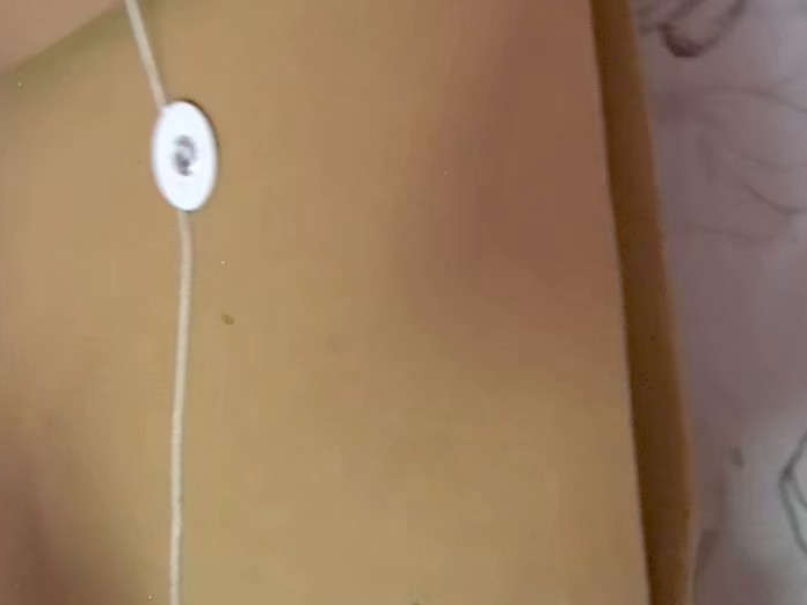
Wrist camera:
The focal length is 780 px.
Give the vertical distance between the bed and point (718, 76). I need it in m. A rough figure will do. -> 0.00 meters
